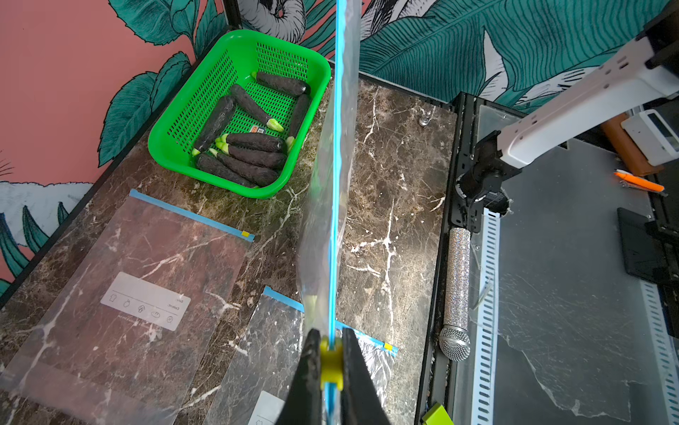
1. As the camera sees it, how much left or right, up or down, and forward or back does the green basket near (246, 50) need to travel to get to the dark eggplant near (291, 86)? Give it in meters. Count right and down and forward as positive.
+0.11, +0.08, +0.00
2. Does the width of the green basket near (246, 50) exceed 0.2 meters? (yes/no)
Yes
